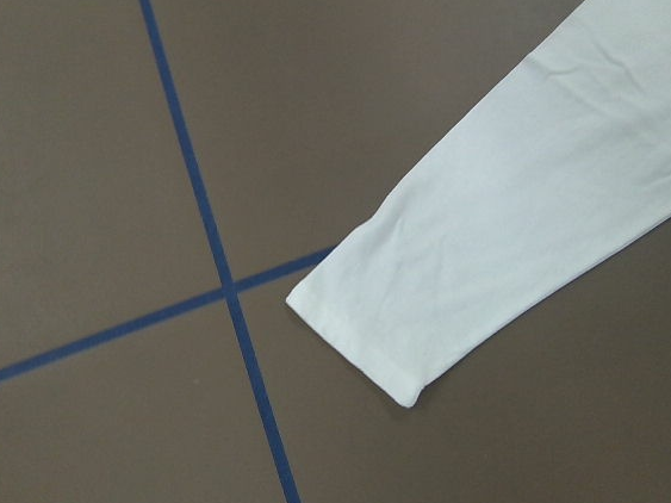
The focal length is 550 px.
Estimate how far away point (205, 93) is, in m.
0.499
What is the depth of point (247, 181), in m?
0.479
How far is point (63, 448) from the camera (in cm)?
43.6
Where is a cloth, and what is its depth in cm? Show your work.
Location: (598, 140)
Opposite edges: (478, 105), (617, 250)
Size in the image = √((617 − 478)² + (250 − 105)²) = 201 px
Real size ≈ 16.9 cm
Distance = focal length × real size ÷ size in the image = 550 × 16.9 ÷ 201 = 46.2 cm
